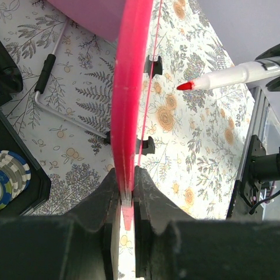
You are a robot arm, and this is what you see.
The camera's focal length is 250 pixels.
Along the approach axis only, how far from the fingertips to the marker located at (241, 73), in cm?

2.1cm

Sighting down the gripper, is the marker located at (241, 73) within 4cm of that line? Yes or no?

no

